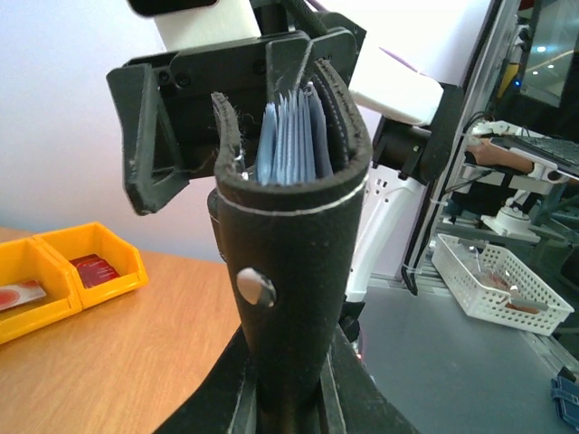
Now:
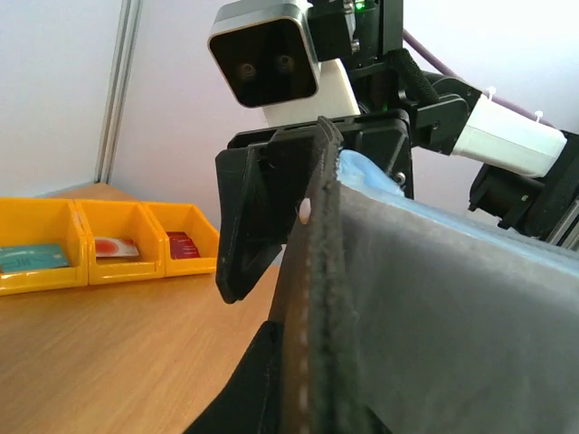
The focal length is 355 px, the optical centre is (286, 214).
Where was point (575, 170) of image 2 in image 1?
[443, 111]
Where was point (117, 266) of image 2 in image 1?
[23, 315]
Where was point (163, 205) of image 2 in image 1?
[60, 233]
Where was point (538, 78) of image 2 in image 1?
[400, 25]
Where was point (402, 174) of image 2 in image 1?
moved
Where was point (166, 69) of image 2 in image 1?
[17, 78]
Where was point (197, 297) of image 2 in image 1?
[127, 319]
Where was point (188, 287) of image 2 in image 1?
[114, 312]
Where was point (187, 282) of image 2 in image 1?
[112, 306]
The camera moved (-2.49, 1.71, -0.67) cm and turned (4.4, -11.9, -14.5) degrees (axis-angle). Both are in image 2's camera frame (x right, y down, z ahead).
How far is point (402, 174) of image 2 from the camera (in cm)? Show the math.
Match in image 1: it moved, so can't triangulate
Estimated depth ≈ 16.2 cm
